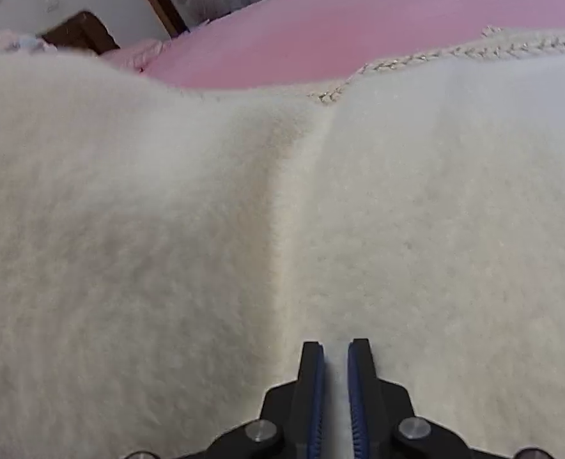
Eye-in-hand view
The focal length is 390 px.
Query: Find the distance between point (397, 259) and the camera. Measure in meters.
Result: About 0.127 meters.
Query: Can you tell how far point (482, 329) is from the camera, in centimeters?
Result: Around 10.0 centimeters.
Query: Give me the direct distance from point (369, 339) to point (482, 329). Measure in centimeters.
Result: Around 3.4 centimeters.
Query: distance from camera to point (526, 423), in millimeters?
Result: 76 millimeters from the camera.
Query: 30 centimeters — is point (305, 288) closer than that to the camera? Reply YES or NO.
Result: YES
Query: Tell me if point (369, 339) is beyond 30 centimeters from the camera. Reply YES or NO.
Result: NO
